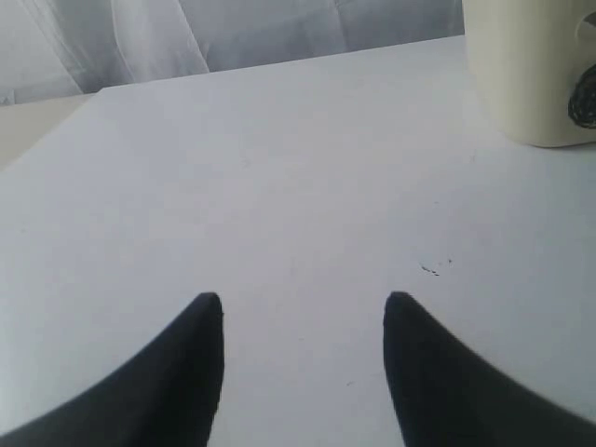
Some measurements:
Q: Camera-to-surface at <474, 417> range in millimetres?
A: 66 mm
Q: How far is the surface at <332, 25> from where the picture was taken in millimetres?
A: 717 mm
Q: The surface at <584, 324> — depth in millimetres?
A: 250 mm
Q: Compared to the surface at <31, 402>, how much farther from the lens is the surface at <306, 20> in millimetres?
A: 430 mm
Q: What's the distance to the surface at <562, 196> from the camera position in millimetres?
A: 339 mm
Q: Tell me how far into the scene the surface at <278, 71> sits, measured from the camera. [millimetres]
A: 738 mm
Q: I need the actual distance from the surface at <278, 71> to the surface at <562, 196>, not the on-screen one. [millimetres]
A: 502 mm
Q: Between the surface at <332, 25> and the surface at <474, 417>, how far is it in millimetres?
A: 720 mm
